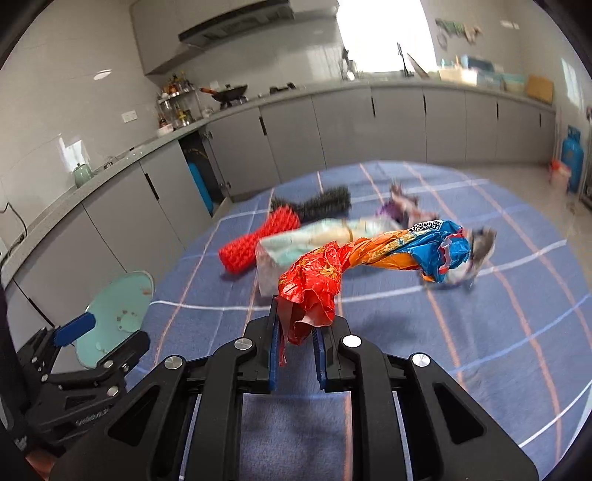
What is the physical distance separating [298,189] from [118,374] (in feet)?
1.270

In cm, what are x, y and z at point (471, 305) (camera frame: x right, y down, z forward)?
(16.8, 5.9, 16.0)

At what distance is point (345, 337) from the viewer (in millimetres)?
77

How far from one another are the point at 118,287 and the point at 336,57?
2.272m

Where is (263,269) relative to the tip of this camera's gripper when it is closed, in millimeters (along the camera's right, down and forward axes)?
(-30, -10, 98)

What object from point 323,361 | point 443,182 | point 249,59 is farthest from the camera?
point 249,59

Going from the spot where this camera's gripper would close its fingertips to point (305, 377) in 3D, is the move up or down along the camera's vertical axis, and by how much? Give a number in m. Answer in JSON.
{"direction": "down", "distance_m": 0.071}

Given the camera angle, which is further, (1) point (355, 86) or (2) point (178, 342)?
(1) point (355, 86)

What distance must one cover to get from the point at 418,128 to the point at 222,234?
1751 millimetres

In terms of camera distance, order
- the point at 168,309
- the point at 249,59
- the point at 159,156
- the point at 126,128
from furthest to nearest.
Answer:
the point at 249,59 → the point at 126,128 → the point at 159,156 → the point at 168,309

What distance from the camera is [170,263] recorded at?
1050 millimetres

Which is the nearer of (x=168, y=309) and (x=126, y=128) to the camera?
(x=168, y=309)

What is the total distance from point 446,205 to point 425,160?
1.675 m

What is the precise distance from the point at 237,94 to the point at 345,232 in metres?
1.851

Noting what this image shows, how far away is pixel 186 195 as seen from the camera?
4.106ft

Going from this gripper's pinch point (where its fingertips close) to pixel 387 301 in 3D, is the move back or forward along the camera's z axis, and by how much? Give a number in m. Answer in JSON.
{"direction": "forward", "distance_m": 0.070}

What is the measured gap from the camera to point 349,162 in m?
1.668

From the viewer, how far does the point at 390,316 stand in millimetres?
185

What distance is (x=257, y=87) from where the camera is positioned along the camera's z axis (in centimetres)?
177.0

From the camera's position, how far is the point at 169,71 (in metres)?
1.585

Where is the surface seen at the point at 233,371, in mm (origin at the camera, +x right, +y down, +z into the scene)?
(-18, 40, 61)

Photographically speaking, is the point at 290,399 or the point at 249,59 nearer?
the point at 290,399

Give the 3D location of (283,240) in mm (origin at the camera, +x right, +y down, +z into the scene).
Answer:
(-9, -3, 225)

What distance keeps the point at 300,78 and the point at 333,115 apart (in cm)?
68.2

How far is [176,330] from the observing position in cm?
21.2

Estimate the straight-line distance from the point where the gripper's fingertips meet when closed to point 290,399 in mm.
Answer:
85

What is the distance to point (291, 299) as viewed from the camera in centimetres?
8.6
